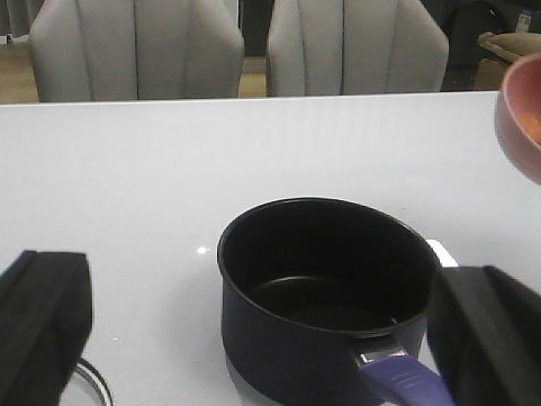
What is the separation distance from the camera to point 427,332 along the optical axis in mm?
114

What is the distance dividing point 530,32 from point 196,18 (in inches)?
49.58

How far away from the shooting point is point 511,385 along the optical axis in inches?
3.20

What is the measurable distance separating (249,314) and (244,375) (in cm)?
6.4

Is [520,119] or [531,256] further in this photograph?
[531,256]

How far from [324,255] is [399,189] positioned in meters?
0.236

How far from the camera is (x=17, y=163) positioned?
682mm

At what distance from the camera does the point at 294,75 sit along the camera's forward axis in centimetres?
132.6

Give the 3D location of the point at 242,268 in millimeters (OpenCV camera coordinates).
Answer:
(-24, 56, 476)

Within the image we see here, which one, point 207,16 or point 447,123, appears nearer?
point 447,123

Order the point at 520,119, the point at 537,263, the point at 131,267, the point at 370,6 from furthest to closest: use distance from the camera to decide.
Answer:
the point at 370,6
the point at 537,263
the point at 131,267
the point at 520,119

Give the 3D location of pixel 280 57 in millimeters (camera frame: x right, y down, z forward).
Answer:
(24, -338, 1268)

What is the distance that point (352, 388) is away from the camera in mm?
380

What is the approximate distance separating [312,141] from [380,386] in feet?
1.705

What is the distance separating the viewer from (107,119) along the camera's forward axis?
81.8 cm

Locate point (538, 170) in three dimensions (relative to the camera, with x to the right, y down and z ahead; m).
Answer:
(0.196, -0.024, 0.408)

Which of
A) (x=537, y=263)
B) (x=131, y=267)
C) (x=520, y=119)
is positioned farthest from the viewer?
(x=537, y=263)

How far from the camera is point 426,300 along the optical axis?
1.372 feet

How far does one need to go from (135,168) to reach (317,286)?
30.8 centimetres

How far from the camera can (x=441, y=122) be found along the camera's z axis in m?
0.904

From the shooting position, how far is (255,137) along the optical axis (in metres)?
0.801

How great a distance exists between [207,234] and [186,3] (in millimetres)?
872

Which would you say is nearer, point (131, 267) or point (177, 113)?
point (131, 267)
